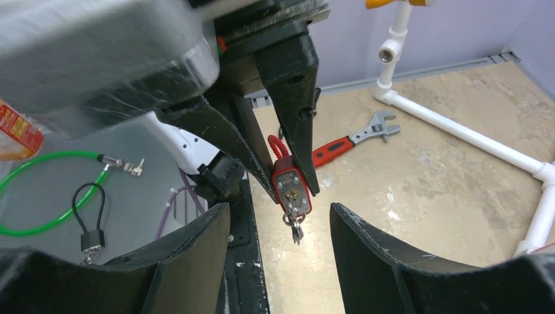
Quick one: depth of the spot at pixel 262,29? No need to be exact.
0.11 meters.
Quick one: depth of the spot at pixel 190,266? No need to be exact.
0.08 meters.
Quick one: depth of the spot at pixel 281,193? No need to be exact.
0.18 meters.
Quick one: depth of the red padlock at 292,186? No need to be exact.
0.18 meters.
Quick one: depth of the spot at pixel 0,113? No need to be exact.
0.54 meters.
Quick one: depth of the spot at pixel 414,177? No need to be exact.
0.55 meters.
